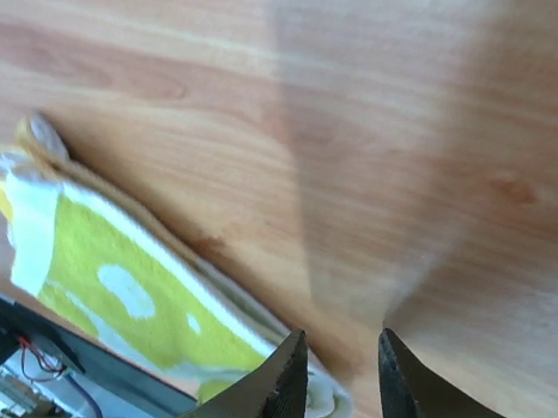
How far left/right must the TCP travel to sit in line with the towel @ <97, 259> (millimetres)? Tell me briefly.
Taken left-right from the claw, the towel @ <97, 259> is located 99 mm to the left.
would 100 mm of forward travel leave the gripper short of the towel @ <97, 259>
No
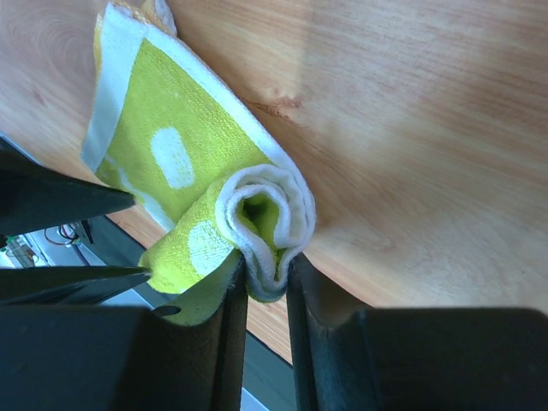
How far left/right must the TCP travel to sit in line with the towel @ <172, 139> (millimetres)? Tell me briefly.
Taken left-right from the claw, the towel @ <172, 139> is located 46 mm to the left.
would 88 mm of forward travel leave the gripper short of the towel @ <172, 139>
No
